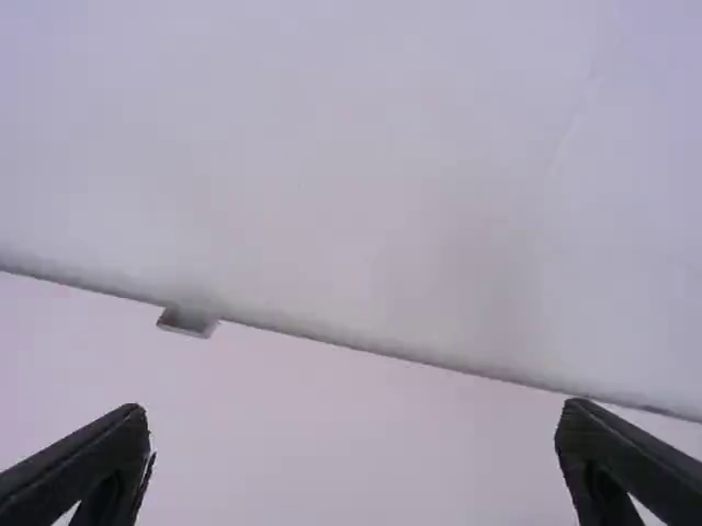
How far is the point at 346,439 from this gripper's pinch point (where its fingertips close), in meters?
0.365

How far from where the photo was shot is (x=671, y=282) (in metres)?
0.403

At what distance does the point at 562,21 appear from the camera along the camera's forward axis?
28.3cm

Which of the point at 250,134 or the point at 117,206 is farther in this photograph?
the point at 117,206

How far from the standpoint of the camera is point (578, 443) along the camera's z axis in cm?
8.6

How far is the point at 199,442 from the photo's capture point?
1.341 feet

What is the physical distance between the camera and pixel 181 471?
388 millimetres

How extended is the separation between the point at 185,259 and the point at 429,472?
0.347 meters

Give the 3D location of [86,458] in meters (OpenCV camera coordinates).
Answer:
(-0.046, 0.033, 0.074)

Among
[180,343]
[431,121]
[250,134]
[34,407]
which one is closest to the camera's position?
[431,121]

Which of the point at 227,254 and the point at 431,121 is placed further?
the point at 227,254

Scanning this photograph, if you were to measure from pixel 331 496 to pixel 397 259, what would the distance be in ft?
0.763

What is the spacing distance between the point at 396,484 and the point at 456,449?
77mm

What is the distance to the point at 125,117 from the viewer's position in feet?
1.266

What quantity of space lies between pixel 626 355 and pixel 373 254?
12.10 inches

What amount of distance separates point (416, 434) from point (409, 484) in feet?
0.172

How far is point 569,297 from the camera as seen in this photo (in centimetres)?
43.5

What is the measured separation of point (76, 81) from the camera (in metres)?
0.370

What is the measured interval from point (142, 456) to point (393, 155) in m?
0.315

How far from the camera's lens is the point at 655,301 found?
421 millimetres

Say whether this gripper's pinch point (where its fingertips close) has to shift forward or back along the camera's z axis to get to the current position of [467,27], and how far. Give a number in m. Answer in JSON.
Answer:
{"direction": "forward", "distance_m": 0.200}

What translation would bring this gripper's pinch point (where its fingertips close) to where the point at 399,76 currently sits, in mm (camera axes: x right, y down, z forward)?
(35, -180, 228)

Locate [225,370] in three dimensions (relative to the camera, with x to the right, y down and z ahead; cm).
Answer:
(-13.9, 11.2, 46.9)

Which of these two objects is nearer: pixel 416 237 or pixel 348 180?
pixel 348 180

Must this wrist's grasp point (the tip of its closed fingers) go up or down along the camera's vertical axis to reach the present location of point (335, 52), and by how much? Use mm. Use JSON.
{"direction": "up", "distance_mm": 196}

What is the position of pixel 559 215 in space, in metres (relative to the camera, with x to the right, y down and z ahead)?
(0.183, -0.047, 0.377)

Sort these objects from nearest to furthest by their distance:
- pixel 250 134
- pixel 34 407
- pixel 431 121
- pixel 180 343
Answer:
pixel 431 121 → pixel 250 134 → pixel 34 407 → pixel 180 343
